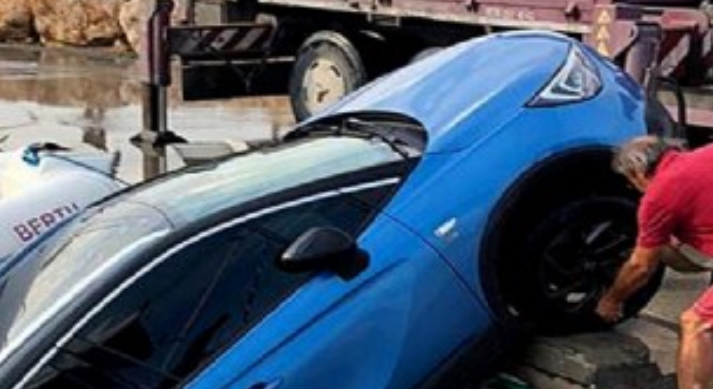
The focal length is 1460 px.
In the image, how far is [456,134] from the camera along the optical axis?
239 inches

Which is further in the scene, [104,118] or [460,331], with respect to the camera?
[104,118]

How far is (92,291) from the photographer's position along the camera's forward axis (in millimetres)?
5573

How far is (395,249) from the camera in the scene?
5795mm

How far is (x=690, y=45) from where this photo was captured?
8534 millimetres

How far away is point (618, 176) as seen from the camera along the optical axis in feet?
20.7

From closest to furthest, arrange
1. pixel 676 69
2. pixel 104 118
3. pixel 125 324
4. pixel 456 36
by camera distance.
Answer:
pixel 125 324
pixel 676 69
pixel 456 36
pixel 104 118

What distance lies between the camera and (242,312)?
18.5ft

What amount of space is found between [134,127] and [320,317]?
8.68 metres

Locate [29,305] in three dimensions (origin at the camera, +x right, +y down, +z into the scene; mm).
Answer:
(-1319, 448, 5838)

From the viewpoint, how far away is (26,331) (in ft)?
18.3

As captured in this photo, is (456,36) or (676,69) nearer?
(676,69)

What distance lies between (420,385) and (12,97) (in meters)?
11.2

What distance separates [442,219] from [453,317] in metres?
0.40

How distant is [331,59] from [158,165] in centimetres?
180

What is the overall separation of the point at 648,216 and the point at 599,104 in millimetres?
764

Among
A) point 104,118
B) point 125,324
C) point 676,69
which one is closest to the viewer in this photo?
point 125,324

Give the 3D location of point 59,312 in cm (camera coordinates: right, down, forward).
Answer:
(-114, 45, 557)

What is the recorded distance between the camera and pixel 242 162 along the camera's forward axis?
20.5 ft

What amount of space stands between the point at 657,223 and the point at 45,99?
1118 centimetres

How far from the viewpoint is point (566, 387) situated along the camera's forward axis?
6151 millimetres

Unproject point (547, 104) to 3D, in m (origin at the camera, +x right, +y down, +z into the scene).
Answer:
(0.80, -0.38, 6.20)
